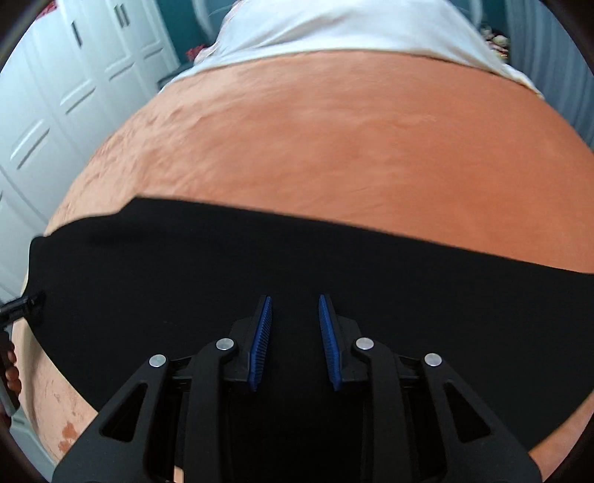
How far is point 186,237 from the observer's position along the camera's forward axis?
18.0 centimetres

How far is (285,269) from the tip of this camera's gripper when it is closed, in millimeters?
27

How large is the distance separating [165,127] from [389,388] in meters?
0.518

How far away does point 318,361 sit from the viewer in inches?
4.35

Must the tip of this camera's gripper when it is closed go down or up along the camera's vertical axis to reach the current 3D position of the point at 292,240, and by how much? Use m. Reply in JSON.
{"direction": "up", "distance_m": 0.037}

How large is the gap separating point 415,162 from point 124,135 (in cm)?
66.6

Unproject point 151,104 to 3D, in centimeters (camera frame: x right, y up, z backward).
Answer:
(-49.5, 47.1, -56.5)

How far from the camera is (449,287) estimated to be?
12.1 cm

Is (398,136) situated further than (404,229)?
Yes

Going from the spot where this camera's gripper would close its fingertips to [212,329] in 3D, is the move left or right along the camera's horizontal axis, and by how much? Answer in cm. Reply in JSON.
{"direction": "left", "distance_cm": 5.4}

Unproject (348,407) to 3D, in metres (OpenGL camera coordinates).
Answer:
(0.027, -0.085, -0.093)

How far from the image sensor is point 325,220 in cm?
17.1

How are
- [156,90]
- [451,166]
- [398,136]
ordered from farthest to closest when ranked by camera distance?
[156,90]
[398,136]
[451,166]

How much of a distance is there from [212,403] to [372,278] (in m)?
0.114

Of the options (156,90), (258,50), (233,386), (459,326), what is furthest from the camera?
(156,90)

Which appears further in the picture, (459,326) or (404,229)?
(404,229)

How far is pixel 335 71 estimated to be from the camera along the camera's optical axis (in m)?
0.390

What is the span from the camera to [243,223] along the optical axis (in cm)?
17.9

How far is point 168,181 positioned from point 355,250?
0.237 meters

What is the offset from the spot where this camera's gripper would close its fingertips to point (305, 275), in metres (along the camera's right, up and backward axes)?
(0.005, 0.015, -0.014)

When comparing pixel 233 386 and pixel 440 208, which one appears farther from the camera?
pixel 440 208

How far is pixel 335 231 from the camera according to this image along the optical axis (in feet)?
0.533

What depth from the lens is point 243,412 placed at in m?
0.097

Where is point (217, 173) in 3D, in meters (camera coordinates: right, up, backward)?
(-0.085, 0.074, -0.233)

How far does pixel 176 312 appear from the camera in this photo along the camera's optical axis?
0.465 feet

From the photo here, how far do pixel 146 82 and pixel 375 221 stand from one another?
1794mm

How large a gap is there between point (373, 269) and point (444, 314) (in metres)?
0.056
